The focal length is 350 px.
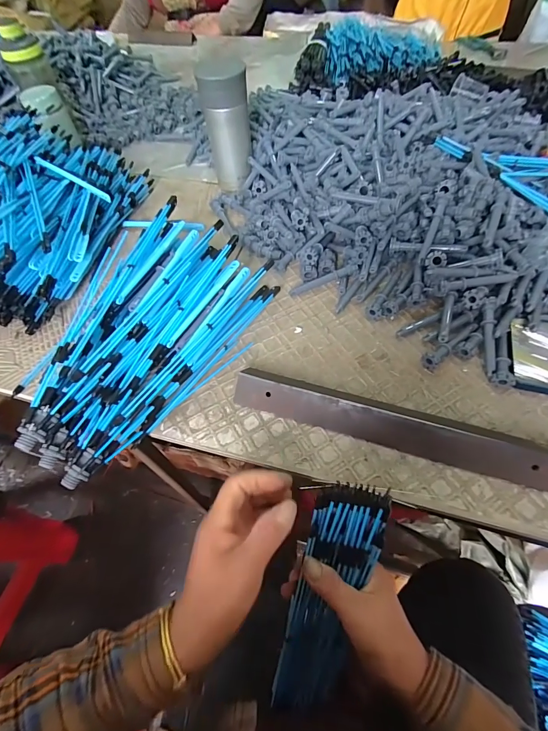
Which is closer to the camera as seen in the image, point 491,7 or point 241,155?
point 241,155

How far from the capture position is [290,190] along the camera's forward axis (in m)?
0.531

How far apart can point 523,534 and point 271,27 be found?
1.424 metres

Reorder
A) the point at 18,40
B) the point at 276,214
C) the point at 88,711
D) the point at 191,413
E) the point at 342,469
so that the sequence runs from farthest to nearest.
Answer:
the point at 18,40, the point at 276,214, the point at 191,413, the point at 342,469, the point at 88,711

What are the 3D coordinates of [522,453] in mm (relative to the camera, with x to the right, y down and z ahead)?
(226, 81, 317)

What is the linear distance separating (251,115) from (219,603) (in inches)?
30.01

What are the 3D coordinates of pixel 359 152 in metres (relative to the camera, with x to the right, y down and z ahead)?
(0.125, -0.313, 0.512)

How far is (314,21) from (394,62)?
0.466 m

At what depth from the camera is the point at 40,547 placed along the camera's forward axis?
959 mm

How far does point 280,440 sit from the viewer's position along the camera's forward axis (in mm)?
359

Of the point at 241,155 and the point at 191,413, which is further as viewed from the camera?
the point at 241,155

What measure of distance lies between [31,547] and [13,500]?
8.18 inches

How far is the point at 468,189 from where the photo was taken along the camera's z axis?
0.455m

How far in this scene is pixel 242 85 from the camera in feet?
1.651

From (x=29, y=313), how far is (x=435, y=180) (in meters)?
0.568

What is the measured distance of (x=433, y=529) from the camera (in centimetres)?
88.2

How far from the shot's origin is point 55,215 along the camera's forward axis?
480 mm

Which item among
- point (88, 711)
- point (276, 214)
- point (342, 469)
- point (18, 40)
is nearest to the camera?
point (88, 711)

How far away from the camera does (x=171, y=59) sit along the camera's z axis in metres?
0.958

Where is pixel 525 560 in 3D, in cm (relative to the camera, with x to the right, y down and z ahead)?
(53.0, 41.0, 73.3)

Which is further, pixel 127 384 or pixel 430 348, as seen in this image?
pixel 430 348

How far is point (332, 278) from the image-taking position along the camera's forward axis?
0.469 meters

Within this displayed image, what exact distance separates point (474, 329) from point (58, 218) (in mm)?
565
